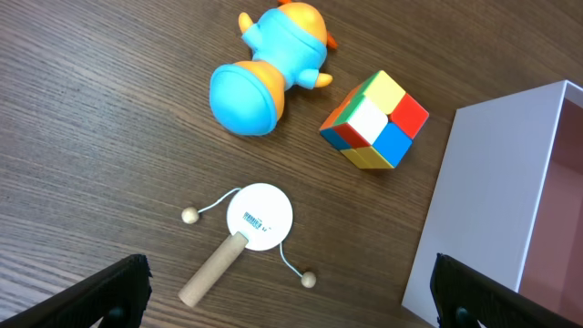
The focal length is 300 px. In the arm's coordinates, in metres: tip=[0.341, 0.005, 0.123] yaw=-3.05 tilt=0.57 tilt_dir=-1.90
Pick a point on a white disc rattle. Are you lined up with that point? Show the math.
White disc rattle: at (260, 213)
Spot straight below the gripper: (246, 220)
Error right in the picture ≈ 0.010 m
Error up in the picture ≈ 0.005 m
Picture right, in the arm's axes = (cos(yaw), sin(yaw)) = (cos(-3.05), sin(-3.05)) = (-0.996, -0.091)
Picture up, in the arm's axes = (-sin(yaw), cos(yaw)) = (0.091, -0.996)
Move = error right × picture right + error up × picture up = 0.010 × (-0.996, -0.091) + 0.005 × (0.091, -0.996) = (-0.010, -0.006) m
Target = tip + move = (0.341, 0.005) + (-0.010, -0.006) = (0.331, -0.001) m
Length of the move = √((-0.010)² + (-0.006)²) = 0.012 m
Lined up (within 0.02 m)? 0.012 < 0.02, so yes
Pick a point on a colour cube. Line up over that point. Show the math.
Colour cube: at (371, 128)
Spot straight below the gripper: (246, 220)
Error right in the picture ≈ 0.078 m
Error up in the picture ≈ 0.066 m
Picture right, in the arm's axes = (cos(yaw), sin(yaw)) = (cos(-3.05), sin(-3.05)) = (-0.996, -0.091)
Picture up, in the arm's axes = (-sin(yaw), cos(yaw)) = (0.091, -0.996)
Move = error right × picture right + error up × picture up = 0.078 × (-0.996, -0.091) + 0.066 × (0.091, -0.996) = (-0.072, -0.073) m
Target = tip + move = (0.341, 0.005) + (-0.072, -0.073) = (0.269, -0.068) m
Length of the move = √((-0.072)² + (-0.073)²) = 0.103 m
Lined up already (within 0.02 m)? 0.103 ≥ 0.02, so no
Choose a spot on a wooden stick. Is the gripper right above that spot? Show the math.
Wooden stick: at (231, 247)
Spot straight below the gripper: (246, 220)
Error right in the picture ≈ -0.011 m
Error up in the picture ≈ -0.018 m
Picture right, in the arm's axes = (cos(yaw), sin(yaw)) = (cos(-3.05), sin(-3.05)) = (-0.996, -0.091)
Picture up, in the arm's axes = (-sin(yaw), cos(yaw)) = (0.091, -0.996)
Move = error right × picture right + error up × picture up = -0.011 × (-0.996, -0.091) + (-0.018) × (0.091, -0.996) = (0.009, 0.019) m
Target = tip + move = (0.341, 0.005) + (0.009, 0.019) = (0.350, 0.024) m
Length of the move = √(0.009² + 0.019²) = 0.021 m
Lined up (within 0.02 m)? 0.021 ≥ 0.02, so no
